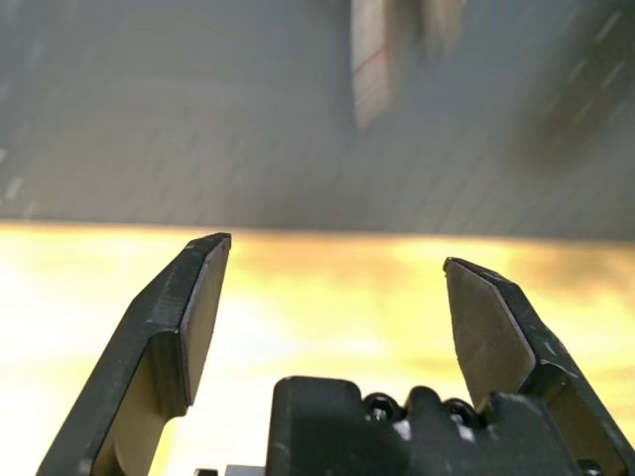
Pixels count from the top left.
[request] Tell me the distance from the camera to the spot at 313,119. (in centimetres) Round it. Tell me briefly.
[reply] 22 cm.
[request] Next: the spot at 69,264 or the spot at 463,116, which is closer to the camera? Tell me briefly.
[reply] The spot at 463,116 is closer.
[request] How much distance lies between the spot at 69,264 and the spot at 463,116, point to point in centimetres? Round it. Tell me briefly.
[reply] Looks like 29 cm.
[request] Which is farther from the spot the photo was taken from, the spot at 111,360 or the spot at 516,152? Tell me briefly.
[reply] The spot at 516,152 is further.
[request] Compute the depth of the spot at 150,163 in camera coordinates. (in centimetres) Round it. Tell me briefly.
[reply] That's 23 cm.
